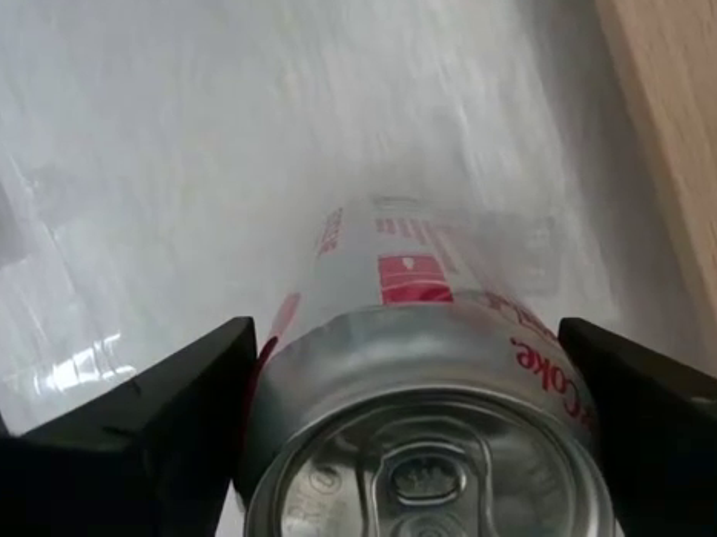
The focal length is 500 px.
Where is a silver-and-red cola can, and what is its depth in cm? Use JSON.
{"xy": [419, 438], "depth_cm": 7.1}
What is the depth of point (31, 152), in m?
0.204
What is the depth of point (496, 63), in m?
0.179
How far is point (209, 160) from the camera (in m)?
0.196
